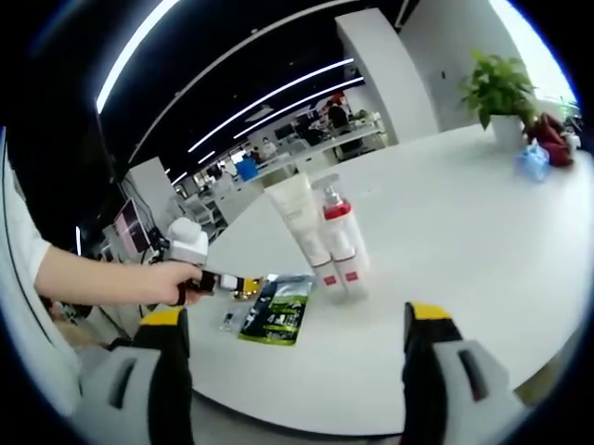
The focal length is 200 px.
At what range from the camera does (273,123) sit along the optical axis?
5276 millimetres

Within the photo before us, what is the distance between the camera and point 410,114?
1959mm

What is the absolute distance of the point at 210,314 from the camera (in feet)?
1.212

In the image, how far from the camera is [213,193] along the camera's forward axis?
3177 mm

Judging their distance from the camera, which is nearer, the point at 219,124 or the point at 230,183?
the point at 230,183

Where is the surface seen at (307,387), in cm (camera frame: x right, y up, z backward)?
(1.5, -19.2, -16.2)

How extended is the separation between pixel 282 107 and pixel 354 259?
19.938 ft

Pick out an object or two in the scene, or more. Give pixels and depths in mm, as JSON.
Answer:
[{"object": "white tube", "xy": [301, 222], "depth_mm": 259}, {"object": "red-capped bottle", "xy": [340, 232], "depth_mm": 228}]

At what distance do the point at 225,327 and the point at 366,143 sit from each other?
344.0 cm

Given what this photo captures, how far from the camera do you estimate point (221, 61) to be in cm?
204.1

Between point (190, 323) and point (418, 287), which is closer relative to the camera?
point (418, 287)

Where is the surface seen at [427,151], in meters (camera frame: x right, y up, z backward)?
(0.562, 0.297, -0.647)

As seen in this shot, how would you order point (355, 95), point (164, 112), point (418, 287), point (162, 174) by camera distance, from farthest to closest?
point (355, 95) → point (162, 174) → point (164, 112) → point (418, 287)

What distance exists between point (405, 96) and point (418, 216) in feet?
8.234

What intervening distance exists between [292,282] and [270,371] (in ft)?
0.578

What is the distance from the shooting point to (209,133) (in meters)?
4.437

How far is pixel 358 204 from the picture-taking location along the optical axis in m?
0.524

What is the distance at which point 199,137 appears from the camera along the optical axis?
444.3 centimetres
